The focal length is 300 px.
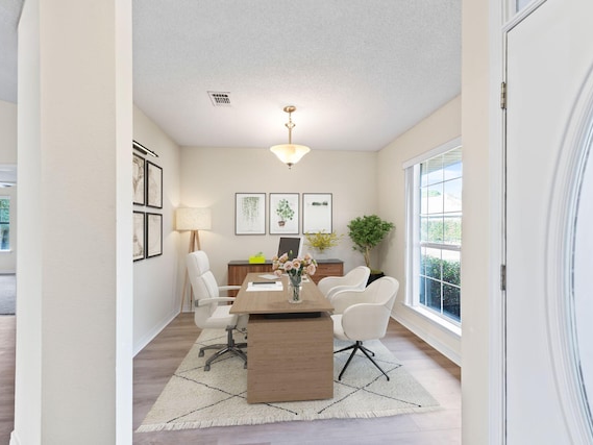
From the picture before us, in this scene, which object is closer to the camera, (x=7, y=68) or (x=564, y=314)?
(x=564, y=314)

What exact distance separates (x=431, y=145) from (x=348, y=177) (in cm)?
182

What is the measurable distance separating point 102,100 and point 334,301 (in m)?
2.69

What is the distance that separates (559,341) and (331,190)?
4352 mm

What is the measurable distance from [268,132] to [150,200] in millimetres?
1742

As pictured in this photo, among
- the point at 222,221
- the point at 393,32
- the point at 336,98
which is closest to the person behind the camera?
the point at 393,32

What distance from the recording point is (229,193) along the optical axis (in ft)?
16.3

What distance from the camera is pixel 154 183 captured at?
3773 millimetres

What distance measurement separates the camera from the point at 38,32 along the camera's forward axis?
1.22 m

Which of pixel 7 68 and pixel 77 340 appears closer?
pixel 77 340

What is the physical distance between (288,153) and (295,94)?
617 mm

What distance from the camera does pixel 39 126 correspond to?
1.14m

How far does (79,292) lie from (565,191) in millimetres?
1593

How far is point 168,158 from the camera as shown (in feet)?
14.1

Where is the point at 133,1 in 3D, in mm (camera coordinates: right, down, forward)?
(-922, -1254, 1722)

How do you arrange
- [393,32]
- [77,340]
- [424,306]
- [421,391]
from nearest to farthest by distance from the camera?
[77,340] → [393,32] → [421,391] → [424,306]

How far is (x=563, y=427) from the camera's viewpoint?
88cm

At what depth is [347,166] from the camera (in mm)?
5166

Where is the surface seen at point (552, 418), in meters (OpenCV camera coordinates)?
(0.77, 0.59, 0.91)

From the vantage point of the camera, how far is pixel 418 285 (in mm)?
4079

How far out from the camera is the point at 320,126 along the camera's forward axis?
12.7 ft

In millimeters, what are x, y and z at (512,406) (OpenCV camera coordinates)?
(764, 653, 1071)
